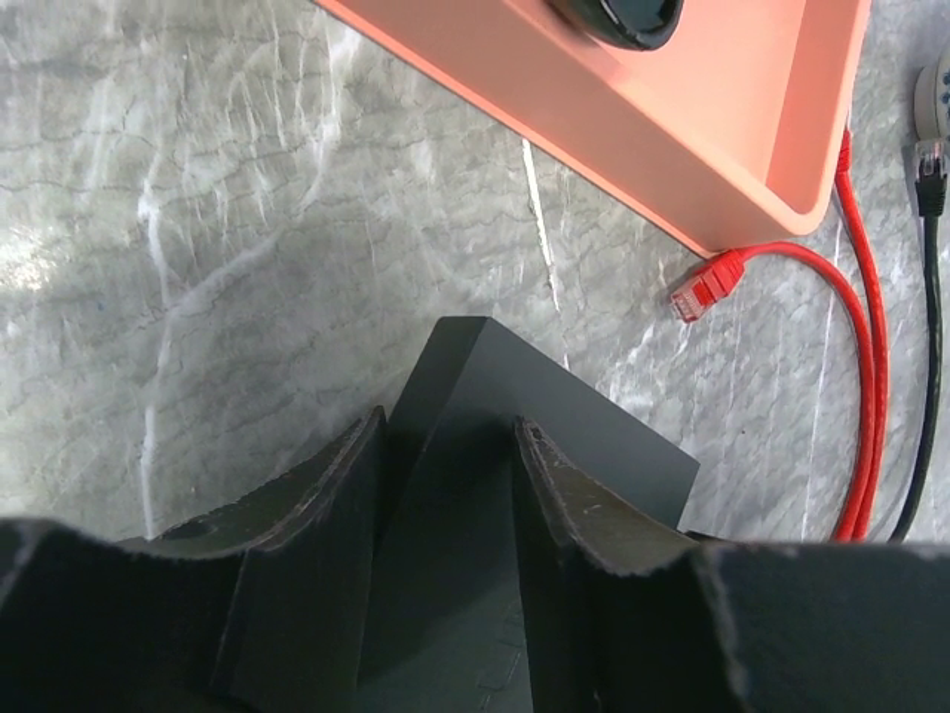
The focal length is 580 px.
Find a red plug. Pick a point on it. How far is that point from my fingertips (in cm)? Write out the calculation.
Where the fingertips would meet: at (449, 429), depth ~ 14.9 cm
Red plug: at (717, 278), depth ~ 21.2 cm
Forward = object depth - fingertip depth = 21.2 - 14.9 = 6.3 cm
Right of the fingertips ~ 9.5 cm
Down from the fingertips ~ -4.8 cm
Distance = sqrt(forward**2 + right**2 + down**2) = sqrt(6.3**2 + 9.5**2 + (-4.8)**2) = 12.4 cm
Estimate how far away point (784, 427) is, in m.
0.271
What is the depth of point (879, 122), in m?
0.305
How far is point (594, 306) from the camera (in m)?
0.200
